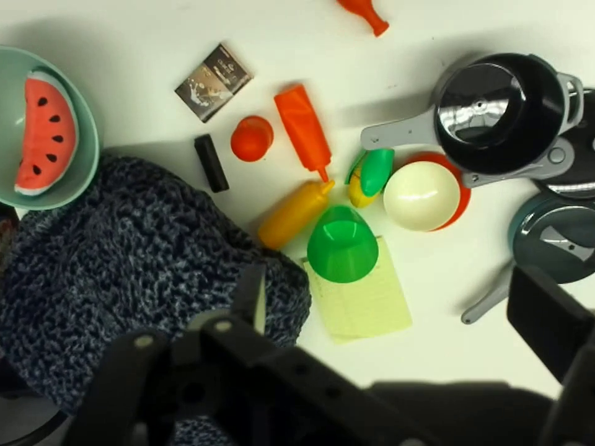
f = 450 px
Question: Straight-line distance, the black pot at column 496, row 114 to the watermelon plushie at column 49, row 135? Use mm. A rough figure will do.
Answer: Approx. 477 mm

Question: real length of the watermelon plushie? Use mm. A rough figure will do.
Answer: Approx. 113 mm

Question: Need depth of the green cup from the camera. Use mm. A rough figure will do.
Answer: Approx. 536 mm

